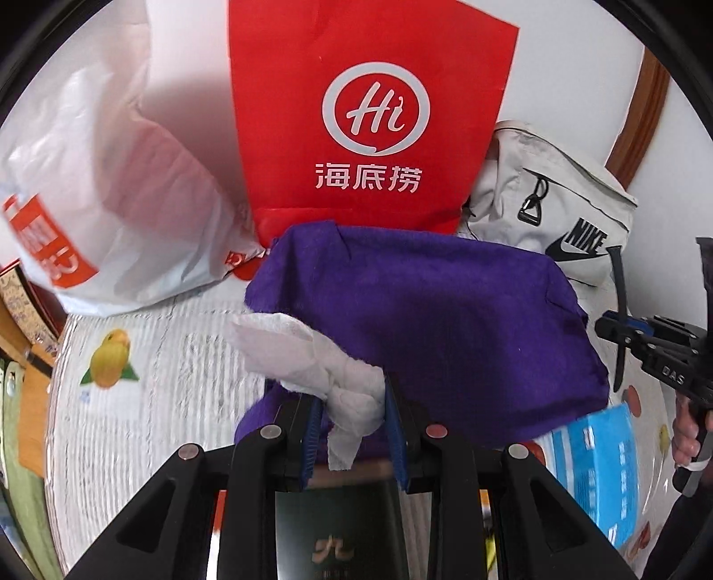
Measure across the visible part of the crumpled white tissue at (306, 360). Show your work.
True size ≈ 6.8 cm
Edge pixels: (267, 313), (368, 435)
Size in pixels = √((368 − 267)² + (435 − 313)²) = 158 px
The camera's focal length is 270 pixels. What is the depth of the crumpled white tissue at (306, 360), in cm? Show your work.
Distance = focal length × true size / size in pixels = 270 × 6.8 / 158 = 11.6 cm
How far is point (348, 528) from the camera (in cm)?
10.6
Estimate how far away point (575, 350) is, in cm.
23.5
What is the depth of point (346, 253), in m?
0.263
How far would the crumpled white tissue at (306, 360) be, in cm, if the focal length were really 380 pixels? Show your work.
Distance = focal length × true size / size in pixels = 380 × 6.8 / 158 = 16.4 cm
